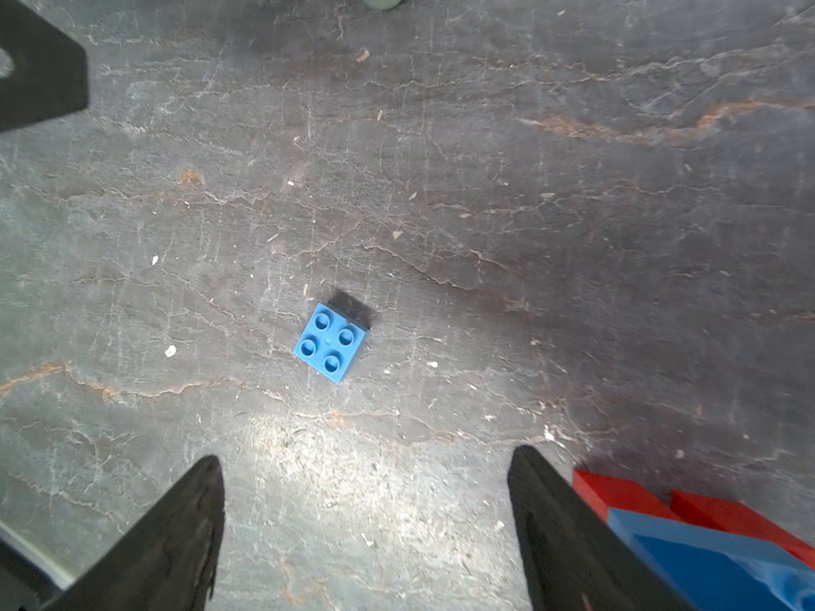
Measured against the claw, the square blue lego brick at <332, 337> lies left.
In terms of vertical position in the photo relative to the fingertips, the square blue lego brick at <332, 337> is further up.
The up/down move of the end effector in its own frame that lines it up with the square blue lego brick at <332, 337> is 35 mm down.
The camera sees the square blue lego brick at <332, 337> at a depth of 211 mm.
